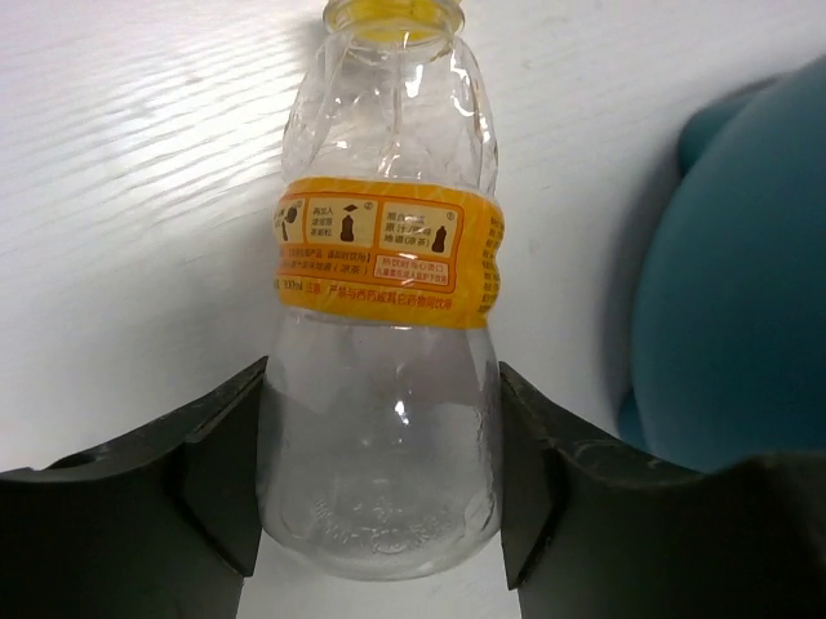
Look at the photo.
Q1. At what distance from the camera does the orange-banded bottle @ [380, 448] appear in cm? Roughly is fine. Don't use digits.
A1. eleven centimetres

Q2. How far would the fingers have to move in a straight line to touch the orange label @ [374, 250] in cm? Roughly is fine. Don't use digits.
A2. five centimetres

